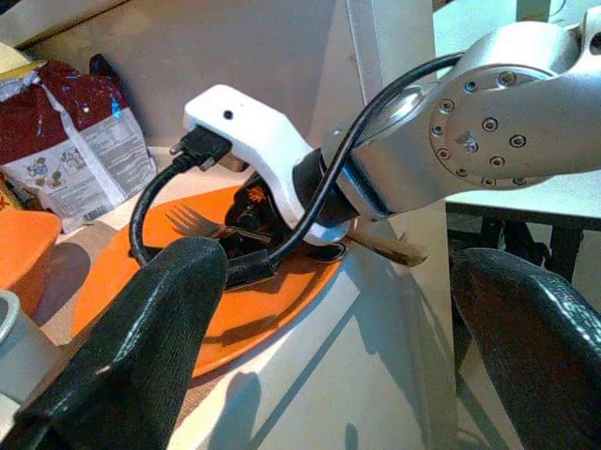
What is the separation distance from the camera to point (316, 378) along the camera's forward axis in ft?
0.926

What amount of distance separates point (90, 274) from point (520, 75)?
331 millimetres

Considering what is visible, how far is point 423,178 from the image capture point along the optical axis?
168mm

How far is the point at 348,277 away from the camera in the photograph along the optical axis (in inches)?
10.63

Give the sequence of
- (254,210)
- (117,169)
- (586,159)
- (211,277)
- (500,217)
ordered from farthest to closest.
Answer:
1. (117,169)
2. (500,217)
3. (254,210)
4. (586,159)
5. (211,277)

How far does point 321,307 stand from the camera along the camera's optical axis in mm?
246

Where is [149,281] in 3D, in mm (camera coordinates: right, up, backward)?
(-29, -10, -71)

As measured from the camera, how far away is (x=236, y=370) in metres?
0.216

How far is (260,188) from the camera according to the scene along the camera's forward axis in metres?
0.210

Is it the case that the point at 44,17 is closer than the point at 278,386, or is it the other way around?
the point at 278,386

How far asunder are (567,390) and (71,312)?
0.332 meters

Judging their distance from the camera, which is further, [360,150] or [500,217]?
[500,217]

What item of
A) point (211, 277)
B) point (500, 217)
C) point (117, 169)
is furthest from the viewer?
point (117, 169)

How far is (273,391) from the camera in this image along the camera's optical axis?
0.224m

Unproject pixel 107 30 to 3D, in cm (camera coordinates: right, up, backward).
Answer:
(-22.0, 21.9, -42.4)

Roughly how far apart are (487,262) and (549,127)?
0.220 ft

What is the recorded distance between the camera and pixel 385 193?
185mm

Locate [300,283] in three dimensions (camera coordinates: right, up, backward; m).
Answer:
(-0.003, -0.037, -0.248)

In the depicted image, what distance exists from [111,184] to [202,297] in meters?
0.432

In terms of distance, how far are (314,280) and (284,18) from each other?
189 millimetres

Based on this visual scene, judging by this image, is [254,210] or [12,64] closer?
[254,210]

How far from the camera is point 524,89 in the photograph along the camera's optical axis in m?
0.125

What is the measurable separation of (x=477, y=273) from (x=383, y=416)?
1.221ft
